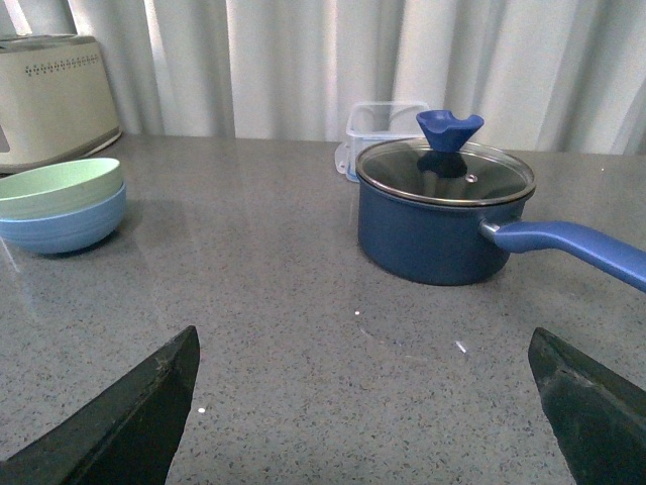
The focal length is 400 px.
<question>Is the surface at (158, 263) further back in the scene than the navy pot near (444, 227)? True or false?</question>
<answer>true</answer>
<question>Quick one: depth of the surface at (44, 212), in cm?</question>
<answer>The distance from the camera to the surface at (44, 212) is 37.2 centimeters.</answer>
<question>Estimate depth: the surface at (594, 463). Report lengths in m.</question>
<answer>The z-distance from the camera to the surface at (594, 463) is 0.080 meters.</answer>
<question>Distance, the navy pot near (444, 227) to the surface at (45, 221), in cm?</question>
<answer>The navy pot near (444, 227) and the surface at (45, 221) are 36.6 centimeters apart.</answer>
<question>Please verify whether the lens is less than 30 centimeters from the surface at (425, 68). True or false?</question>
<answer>false</answer>
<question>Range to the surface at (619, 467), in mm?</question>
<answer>The depth of the surface at (619, 467) is 74 millimeters.</answer>
